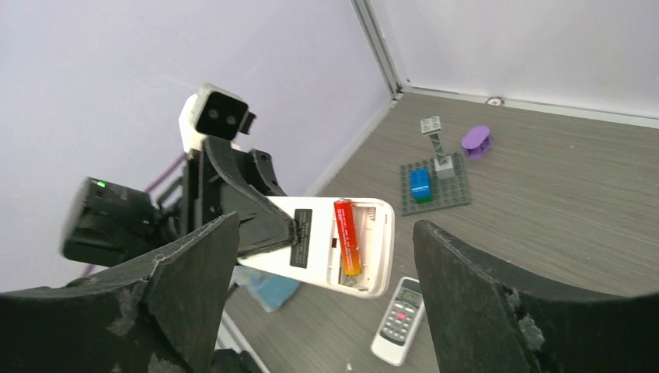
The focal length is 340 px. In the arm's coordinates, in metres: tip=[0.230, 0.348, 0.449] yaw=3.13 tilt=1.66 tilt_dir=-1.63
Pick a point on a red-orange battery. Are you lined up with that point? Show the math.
Red-orange battery: pixel (350, 258)
Where the gripper would land if it went straight down: (366, 275)
Error right in the picture ≈ -0.005 m
Error up in the picture ≈ 0.009 m
Picture right, in the arm's axes = (cos(yaw), sin(yaw)) = (cos(3.13), sin(3.13)) = (-1.000, 0.012)
Picture up, in the arm's axes = (-sin(yaw), cos(yaw)) = (-0.012, -1.000)
Move = error right × picture right + error up × picture up = -0.005 × (-1.000, 0.012) + 0.009 × (-0.012, -1.000) = (0.005, -0.009) m
New position = tip + move = (0.230, 0.348) + (0.005, -0.009) = (0.235, 0.339) m
Distance to move = √(0.005² + (-0.009)²) = 0.010 m
Lined up (within 0.02 m)? 0.010 < 0.02, so yes
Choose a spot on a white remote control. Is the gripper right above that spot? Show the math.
White remote control: pixel (399, 325)
Where the gripper would land if it went straight down: (366, 275)
Error right in the picture ≈ -0.088 m, after correcting for the viewing angle (in raw pixels, the point is right of the landing spot)
Error up in the picture ≈ 0.124 m, after correcting for the viewing angle (in raw pixels, the point is below the landing spot)
Picture right, in the arm's axes = (cos(yaw), sin(yaw)) = (cos(3.13), sin(3.13)) = (-1.000, 0.012)
Picture up, in the arm's axes = (-sin(yaw), cos(yaw)) = (-0.012, -1.000)
Move = error right × picture right + error up × picture up = -0.088 × (-1.000, 0.012) + 0.124 × (-0.012, -1.000) = (0.087, -0.125) m
New position = tip + move = (0.230, 0.348) + (0.087, -0.125) = (0.317, 0.223) m
Distance to move = √(0.087² + (-0.125)²) = 0.152 m
Lined up (within 0.02 m)? 0.152 ≥ 0.02, so no
